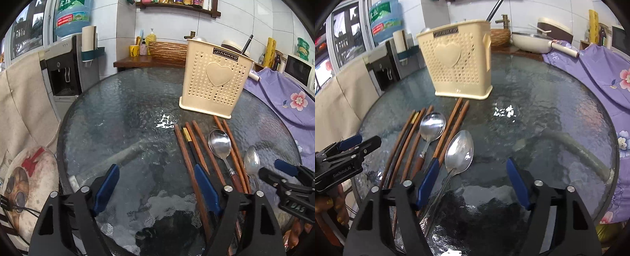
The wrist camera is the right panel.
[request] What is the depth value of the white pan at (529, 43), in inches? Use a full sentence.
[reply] The distance from the camera to the white pan at (529, 43) is 20.3 inches.
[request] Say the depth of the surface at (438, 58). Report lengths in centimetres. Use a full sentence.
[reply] The depth of the surface at (438, 58) is 20.5 centimetres.
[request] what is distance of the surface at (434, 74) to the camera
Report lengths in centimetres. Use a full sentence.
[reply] The surface at (434, 74) is at a depth of 24.0 centimetres.
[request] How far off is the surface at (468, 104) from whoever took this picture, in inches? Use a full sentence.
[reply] The depth of the surface at (468, 104) is 9.0 inches.
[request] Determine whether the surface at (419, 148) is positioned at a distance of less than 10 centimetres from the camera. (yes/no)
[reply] No.
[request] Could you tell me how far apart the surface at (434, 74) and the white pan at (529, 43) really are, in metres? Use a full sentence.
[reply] Measured in 3D, the distance from the surface at (434, 74) to the white pan at (529, 43) is 0.615 metres.
